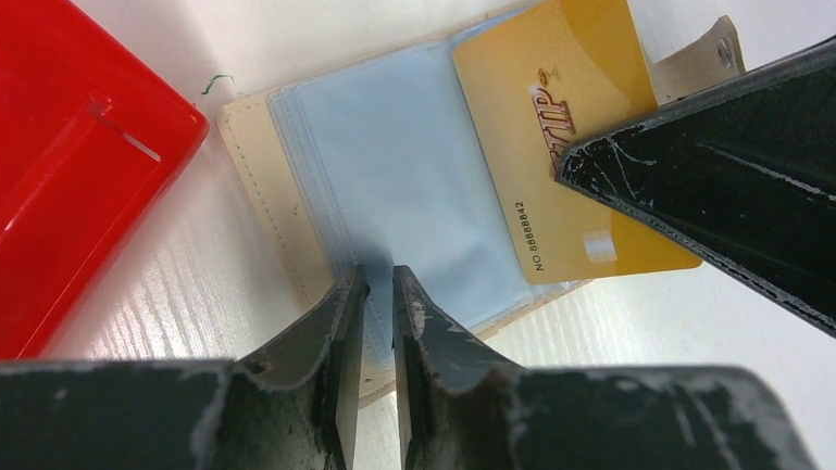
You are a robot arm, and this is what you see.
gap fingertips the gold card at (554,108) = 7.4 cm
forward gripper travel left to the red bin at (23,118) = 2.8 cm
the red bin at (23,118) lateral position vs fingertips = left by 10.2 cm
